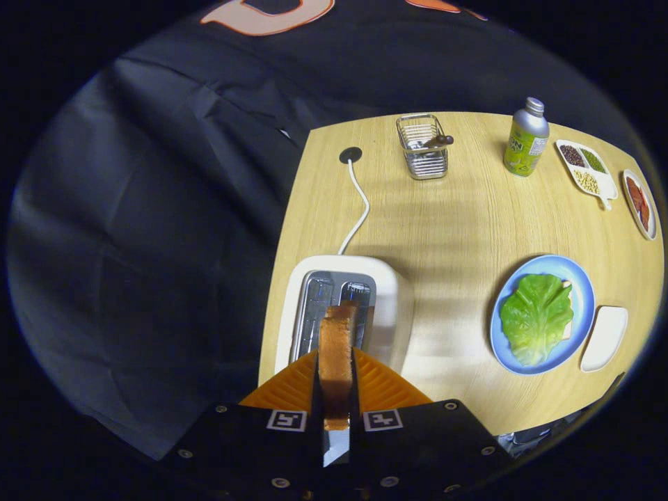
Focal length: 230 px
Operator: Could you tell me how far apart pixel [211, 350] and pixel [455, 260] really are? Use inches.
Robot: 28.7
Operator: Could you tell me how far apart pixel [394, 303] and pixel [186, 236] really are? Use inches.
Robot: 25.6
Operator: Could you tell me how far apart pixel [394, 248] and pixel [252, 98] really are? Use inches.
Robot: 28.7
